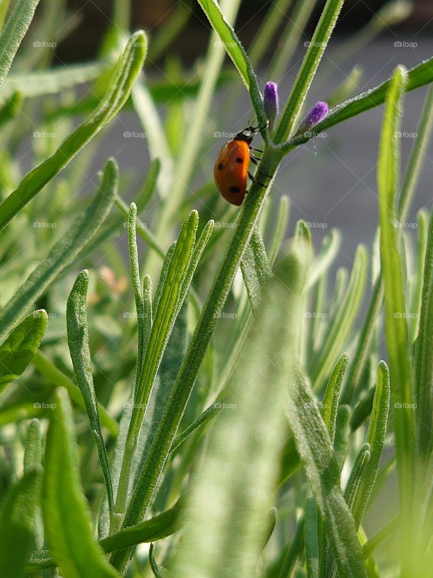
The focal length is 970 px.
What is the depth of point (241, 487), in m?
0.067
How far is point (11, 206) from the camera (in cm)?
10.2
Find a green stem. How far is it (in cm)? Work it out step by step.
Location: (195, 355)
Opposite edges: (117, 566), (273, 150)
Size in the image = √((273 − 117)² + (566 − 150)²) = 444 px
Actual size ≈ 3.9 cm
Distance from the camera = focal length × actual size ÷ size in the image = 970 × 3.9 ÷ 444 = 8.5 cm
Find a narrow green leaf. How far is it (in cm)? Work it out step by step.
Location: (398, 298)
Opposite edges: (394, 72), (408, 561)
Size in the image = √((408 − 394)² + (561 − 72)²) = 489 px
Actual size ≈ 4.3 cm
Distance from the camera = focal length × actual size ÷ size in the image = 970 × 4.3 ÷ 489 = 8.5 cm
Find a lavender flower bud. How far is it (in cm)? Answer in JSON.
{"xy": [270, 101], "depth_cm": 10.3}
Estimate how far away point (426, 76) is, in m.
0.090
